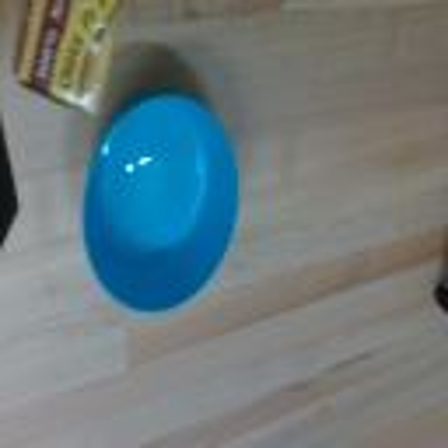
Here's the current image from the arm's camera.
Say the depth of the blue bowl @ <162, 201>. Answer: 16.6in
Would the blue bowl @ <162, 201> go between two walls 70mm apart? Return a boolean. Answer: false
